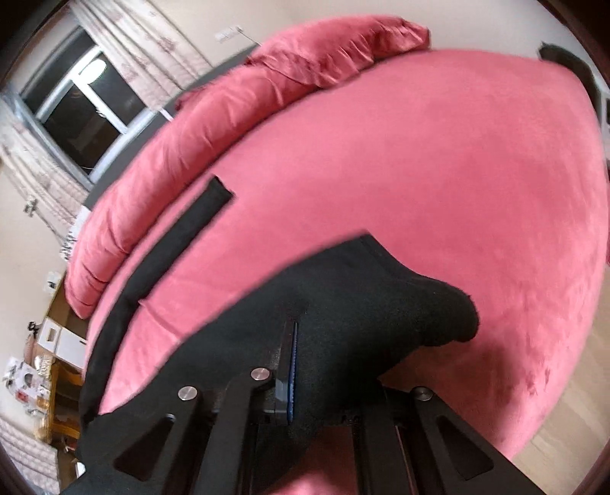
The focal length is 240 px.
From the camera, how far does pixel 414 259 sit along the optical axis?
6.33 inches

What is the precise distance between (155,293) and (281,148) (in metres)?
0.336

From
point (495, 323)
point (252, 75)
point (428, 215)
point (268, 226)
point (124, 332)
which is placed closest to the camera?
point (495, 323)

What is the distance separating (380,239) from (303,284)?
0.076 metres

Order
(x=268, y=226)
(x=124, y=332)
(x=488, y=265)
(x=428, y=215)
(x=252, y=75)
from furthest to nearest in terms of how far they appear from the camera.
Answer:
(x=252, y=75)
(x=124, y=332)
(x=268, y=226)
(x=428, y=215)
(x=488, y=265)

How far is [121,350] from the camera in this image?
12.42 inches

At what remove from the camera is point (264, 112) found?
0.541 m

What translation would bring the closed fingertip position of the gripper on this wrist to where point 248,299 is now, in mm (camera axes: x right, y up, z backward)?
(-43, 9, -49)

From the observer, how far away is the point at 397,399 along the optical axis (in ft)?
0.221

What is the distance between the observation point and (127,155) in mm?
1257

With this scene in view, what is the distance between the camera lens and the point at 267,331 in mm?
154

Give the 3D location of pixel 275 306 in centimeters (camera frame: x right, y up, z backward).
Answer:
(-1.9, -2.9, -16.2)

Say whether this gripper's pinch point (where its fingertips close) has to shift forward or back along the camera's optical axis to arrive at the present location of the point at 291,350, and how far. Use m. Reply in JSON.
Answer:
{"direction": "back", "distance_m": 0.035}

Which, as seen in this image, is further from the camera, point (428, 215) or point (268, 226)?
point (268, 226)

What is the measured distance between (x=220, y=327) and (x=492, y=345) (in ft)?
0.635

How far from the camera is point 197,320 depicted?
9.48 inches

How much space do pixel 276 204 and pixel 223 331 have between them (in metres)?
0.175

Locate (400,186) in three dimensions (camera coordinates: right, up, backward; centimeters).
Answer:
(9.6, 7.8, -20.6)

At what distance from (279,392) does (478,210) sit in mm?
196

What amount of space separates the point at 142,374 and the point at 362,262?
0.325 meters

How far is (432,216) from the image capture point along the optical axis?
0.565 feet

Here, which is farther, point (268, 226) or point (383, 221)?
point (268, 226)

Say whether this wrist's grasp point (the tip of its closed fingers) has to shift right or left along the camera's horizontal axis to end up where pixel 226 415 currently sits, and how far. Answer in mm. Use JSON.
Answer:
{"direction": "left", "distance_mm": 24}

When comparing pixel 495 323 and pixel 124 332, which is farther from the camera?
pixel 124 332

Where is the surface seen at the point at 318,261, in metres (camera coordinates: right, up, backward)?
(0.011, 0.003, -0.174)

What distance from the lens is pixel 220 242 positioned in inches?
11.96

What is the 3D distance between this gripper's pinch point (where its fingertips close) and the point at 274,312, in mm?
37
